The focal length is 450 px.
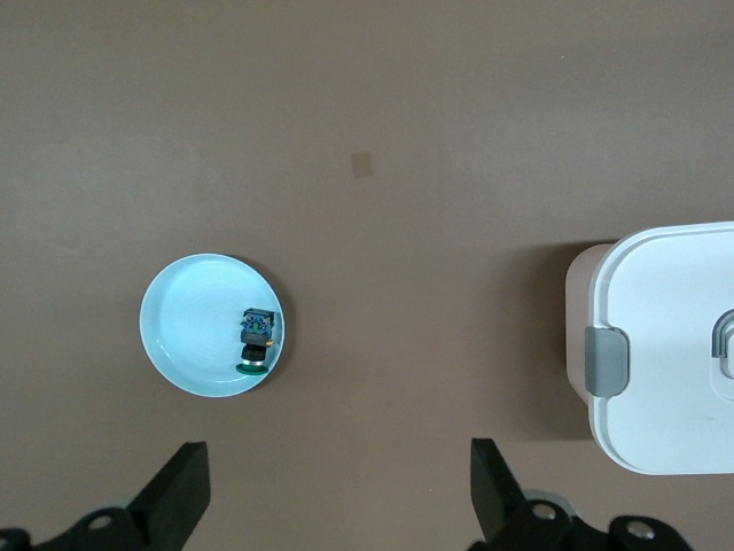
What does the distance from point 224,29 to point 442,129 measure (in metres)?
0.286

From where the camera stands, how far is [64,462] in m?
0.608

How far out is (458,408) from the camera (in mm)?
576

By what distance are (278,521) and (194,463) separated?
54.9cm

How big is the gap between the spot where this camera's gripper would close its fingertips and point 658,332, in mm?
357

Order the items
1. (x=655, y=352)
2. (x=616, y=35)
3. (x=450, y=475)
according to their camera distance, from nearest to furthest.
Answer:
(x=655, y=352) → (x=616, y=35) → (x=450, y=475)

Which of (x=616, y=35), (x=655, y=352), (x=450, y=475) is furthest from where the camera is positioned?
(x=450, y=475)

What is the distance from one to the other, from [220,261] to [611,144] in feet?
1.629

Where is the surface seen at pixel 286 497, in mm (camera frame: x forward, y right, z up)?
(602, -115, -296)

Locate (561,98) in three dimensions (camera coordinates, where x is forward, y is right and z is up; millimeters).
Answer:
(522, 226, 215)

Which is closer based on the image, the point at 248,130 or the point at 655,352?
the point at 655,352

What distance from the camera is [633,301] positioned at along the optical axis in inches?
15.53

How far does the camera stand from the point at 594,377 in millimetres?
405

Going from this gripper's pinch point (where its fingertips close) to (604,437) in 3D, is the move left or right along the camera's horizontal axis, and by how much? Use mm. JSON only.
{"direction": "right", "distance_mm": 231}

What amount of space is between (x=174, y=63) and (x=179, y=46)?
0.81 inches

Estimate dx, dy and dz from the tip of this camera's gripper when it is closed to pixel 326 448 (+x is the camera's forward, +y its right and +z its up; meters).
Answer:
(0.426, -0.049, -0.161)

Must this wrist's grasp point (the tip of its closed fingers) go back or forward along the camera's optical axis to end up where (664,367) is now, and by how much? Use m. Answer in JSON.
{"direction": "forward", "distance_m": 0.236}

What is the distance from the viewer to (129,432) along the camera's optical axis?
23.57 inches

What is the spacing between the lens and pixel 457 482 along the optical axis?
58.9 cm

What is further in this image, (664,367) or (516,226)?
(516,226)

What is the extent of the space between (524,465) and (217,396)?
41.0 cm

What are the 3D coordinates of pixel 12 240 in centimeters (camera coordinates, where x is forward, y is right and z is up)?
(57.0, -46.4, 5.2)

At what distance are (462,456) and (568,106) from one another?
45.6cm

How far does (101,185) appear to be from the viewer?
21.90 inches

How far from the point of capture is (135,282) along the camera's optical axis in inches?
22.49

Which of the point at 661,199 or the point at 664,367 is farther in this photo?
the point at 661,199

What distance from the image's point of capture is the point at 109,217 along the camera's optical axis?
561 mm
